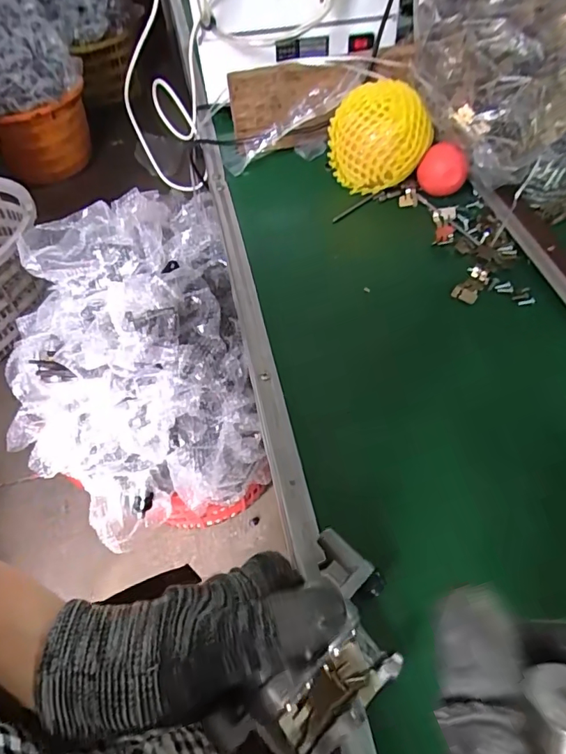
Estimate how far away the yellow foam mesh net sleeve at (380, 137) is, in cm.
49.7
